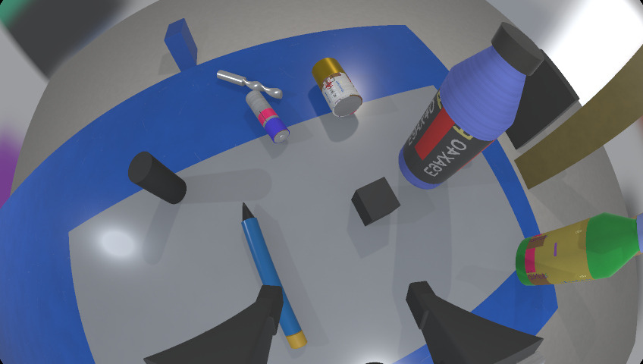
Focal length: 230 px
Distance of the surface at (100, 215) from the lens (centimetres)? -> Looks like 18.3 centimetres.
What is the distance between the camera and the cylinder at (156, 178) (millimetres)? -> I'd estimate 152 millimetres.
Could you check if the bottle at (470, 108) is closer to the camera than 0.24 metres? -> yes
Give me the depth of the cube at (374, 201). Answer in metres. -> It's roughly 0.172 metres from the lens.
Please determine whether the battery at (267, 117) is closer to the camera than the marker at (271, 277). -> no
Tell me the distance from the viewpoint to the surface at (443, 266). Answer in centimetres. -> Maybe 17.8 centimetres.
